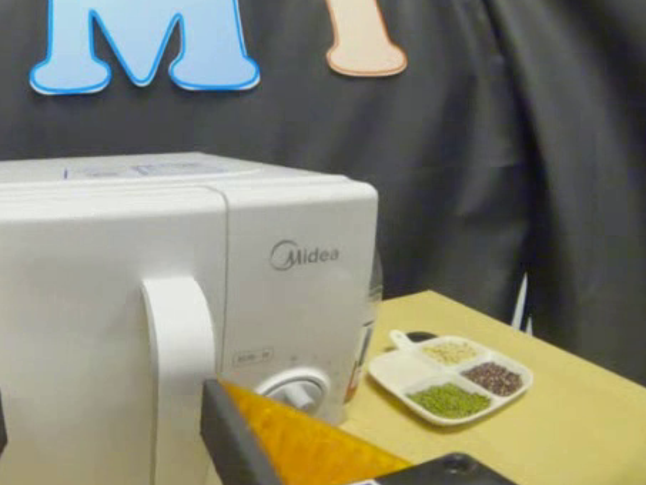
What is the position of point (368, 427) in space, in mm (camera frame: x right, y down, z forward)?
(66, 204, 430)

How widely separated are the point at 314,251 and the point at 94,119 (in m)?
0.502

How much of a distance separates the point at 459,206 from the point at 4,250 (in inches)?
34.30

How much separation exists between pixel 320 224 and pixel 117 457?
0.151m

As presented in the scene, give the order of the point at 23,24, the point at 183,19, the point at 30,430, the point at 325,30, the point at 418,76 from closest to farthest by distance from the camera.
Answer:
the point at 30,430 < the point at 23,24 < the point at 183,19 < the point at 325,30 < the point at 418,76

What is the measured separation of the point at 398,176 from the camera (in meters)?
0.818

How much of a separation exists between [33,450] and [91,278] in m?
0.099

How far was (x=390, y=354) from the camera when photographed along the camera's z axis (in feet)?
1.808

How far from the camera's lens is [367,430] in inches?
16.73

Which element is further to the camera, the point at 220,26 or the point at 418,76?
the point at 418,76

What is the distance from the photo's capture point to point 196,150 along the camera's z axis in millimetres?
644

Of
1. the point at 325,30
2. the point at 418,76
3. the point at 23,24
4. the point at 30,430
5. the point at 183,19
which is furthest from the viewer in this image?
the point at 418,76

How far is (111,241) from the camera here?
15.2 cm

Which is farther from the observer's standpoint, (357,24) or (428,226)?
(428,226)

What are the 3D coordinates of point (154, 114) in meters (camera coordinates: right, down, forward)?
(-0.236, -0.211, 0.601)

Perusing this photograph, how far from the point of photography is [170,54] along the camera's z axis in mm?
603

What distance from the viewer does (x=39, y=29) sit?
47.9cm

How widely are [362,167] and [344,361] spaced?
584mm

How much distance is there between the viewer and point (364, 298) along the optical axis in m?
0.233

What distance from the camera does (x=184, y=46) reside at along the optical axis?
60.9cm

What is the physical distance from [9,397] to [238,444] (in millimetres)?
104

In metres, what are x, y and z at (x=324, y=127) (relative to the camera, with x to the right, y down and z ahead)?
(0.010, -0.211, 0.749)

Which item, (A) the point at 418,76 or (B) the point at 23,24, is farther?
(A) the point at 418,76
